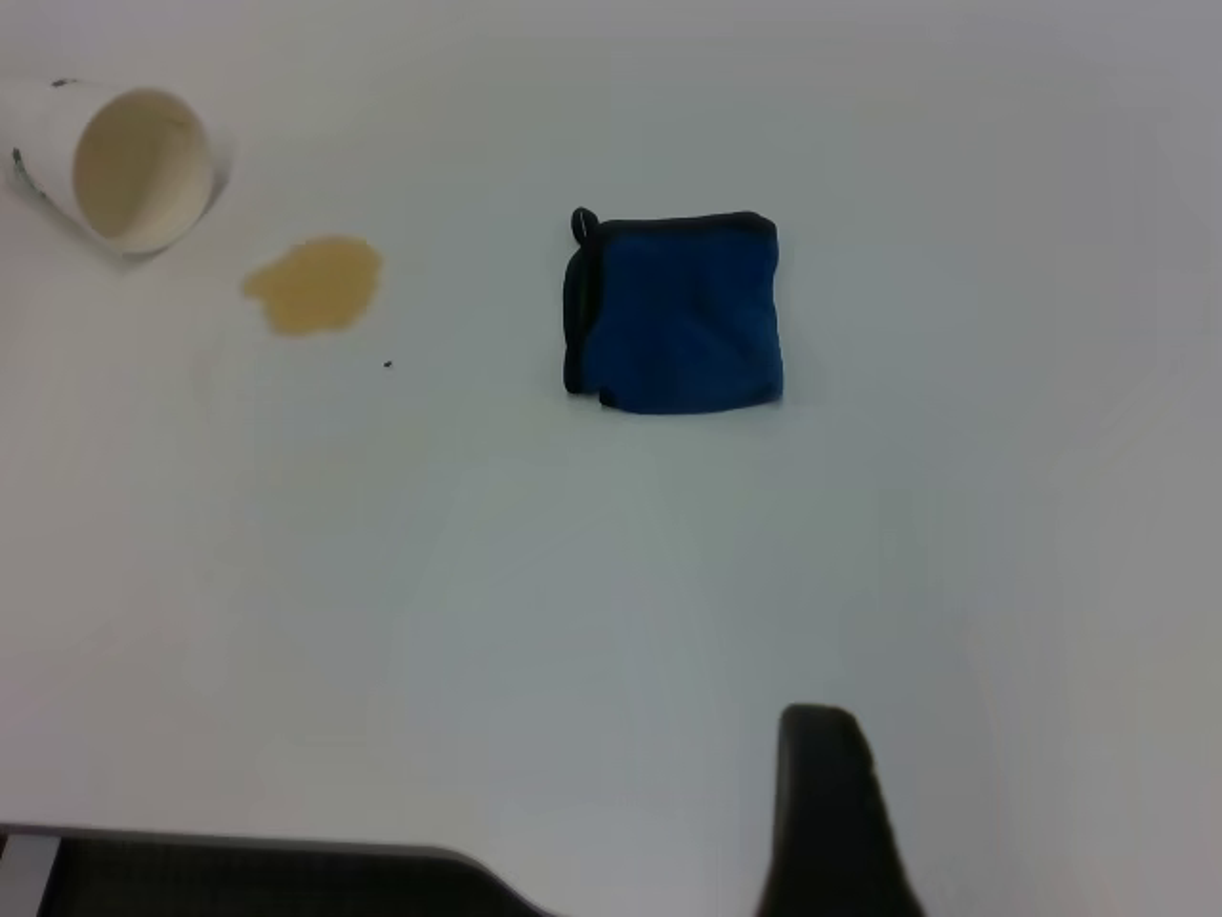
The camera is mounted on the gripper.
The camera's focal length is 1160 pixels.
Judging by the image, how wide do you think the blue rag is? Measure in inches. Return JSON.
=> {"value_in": 4.3}
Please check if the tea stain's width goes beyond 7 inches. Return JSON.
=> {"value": false}
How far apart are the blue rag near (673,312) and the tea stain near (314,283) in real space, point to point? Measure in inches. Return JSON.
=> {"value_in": 7.9}
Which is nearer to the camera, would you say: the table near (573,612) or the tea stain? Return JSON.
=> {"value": "table"}
